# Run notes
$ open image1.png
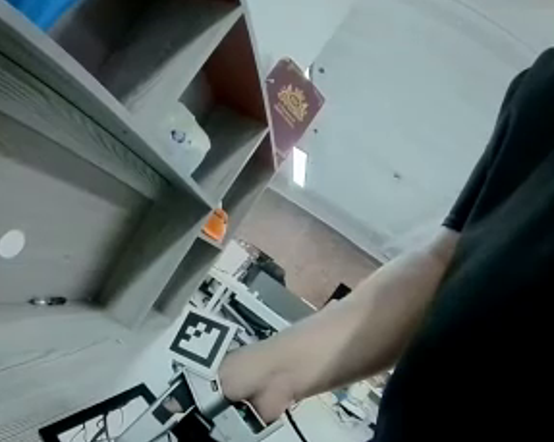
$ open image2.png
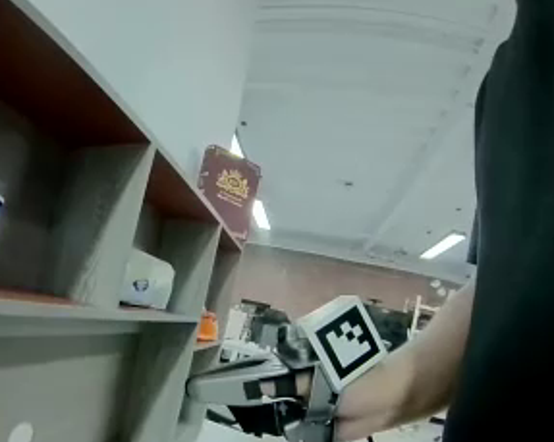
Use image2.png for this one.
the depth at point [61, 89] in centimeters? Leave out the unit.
24.5
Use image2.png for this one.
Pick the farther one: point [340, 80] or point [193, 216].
point [340, 80]
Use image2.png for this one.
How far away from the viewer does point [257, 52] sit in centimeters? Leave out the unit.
233.7
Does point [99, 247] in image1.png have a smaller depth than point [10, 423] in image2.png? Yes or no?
No.
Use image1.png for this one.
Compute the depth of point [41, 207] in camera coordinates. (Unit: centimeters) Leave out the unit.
35.9
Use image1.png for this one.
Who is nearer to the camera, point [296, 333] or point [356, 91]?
point [296, 333]
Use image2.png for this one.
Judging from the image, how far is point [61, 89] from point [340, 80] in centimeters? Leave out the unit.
256.4
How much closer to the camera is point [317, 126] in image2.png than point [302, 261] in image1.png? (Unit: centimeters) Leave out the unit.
219.9
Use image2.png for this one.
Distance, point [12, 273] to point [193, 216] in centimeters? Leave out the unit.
40.1
